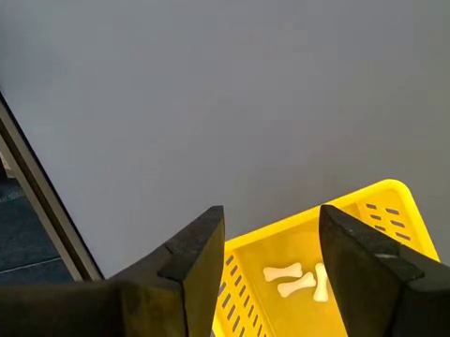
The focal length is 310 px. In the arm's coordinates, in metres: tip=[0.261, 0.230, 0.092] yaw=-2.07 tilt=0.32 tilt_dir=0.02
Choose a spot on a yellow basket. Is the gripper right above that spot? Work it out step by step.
Yellow basket: pixel (259, 314)
Going straight down, the gripper lands at: (286, 184)
Error right in the image ≈ -0.017 m
Error up in the image ≈ -0.087 m
Image right, in the arm's axes = (cos(yaw), sin(yaw)) = (cos(-2.07), sin(-2.07)) = (-0.479, -0.878)
Image up, in the arm's axes = (-sin(yaw), cos(yaw)) = (0.878, -0.479)
Move = error right × image right + error up × image up = -0.017 × (-0.479, -0.878) + (-0.087) × (0.878, -0.479) = (-0.068, 0.057) m
New position = tip + move = (0.261, 0.230) + (-0.068, 0.057) = (0.193, 0.287) m
Distance to move = √((-0.068)² + 0.057²) = 0.089 m
Lined up (within 0.02 m)? 0.089 ≥ 0.02, so no
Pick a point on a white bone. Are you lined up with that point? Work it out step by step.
White bone: pixel (307, 282)
Going straight down, the gripper lands at: (286, 184)
Error right in the image ≈ 0.014 m
Error up in the image ≈ -0.063 m
Image right, in the arm's axes = (cos(yaw), sin(yaw)) = (cos(-2.07), sin(-2.07)) = (-0.479, -0.878)
Image up, in the arm's axes = (-sin(yaw), cos(yaw)) = (0.878, -0.479)
Move = error right × image right + error up × image up = 0.014 × (-0.479, -0.878) + (-0.063) × (0.878, -0.479) = (-0.062, 0.018) m
New position = tip + move = (0.261, 0.230) + (-0.062, 0.018) = (0.199, 0.248) m
Distance to move = √((-0.062)² + 0.018²) = 0.065 m
Lined up (within 0.02 m)? 0.065 ≥ 0.02, so no
